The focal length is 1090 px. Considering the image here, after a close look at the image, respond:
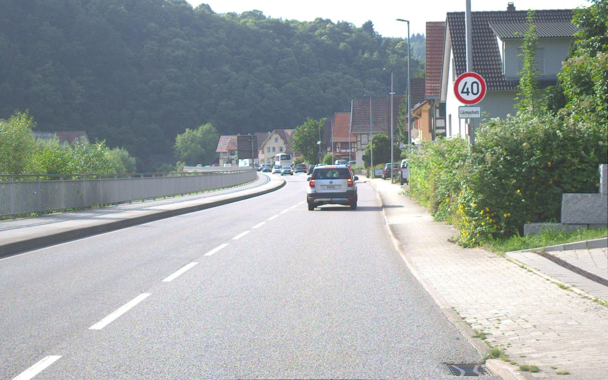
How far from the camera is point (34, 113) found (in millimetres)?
32469

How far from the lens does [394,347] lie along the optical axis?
9.41 meters

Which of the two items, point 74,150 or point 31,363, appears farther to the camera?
point 74,150

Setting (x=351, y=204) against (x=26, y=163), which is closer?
(x=26, y=163)

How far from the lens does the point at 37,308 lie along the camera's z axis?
39.2 feet

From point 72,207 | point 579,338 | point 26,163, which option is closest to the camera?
point 579,338

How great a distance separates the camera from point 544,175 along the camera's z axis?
1901cm

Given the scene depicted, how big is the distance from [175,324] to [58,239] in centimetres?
1217

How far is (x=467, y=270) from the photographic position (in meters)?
15.8

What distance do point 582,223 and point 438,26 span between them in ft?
194

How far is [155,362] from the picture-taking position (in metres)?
8.63

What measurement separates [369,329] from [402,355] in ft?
4.75

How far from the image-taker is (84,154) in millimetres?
38193

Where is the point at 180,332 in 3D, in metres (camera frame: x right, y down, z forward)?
(-1.14, 1.36, 10.17)

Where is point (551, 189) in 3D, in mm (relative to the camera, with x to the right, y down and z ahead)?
(4388, 62, 19052)

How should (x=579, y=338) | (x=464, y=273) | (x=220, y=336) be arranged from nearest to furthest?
(x=579, y=338) → (x=220, y=336) → (x=464, y=273)

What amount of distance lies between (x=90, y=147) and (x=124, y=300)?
26367 mm

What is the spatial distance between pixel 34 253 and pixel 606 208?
1006 centimetres

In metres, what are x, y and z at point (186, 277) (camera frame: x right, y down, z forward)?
(-1.63, 1.29, 15.32)

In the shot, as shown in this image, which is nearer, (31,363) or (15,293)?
(31,363)

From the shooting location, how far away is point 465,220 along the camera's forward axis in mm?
23541

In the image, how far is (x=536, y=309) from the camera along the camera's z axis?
11108mm

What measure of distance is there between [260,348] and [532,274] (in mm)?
6300
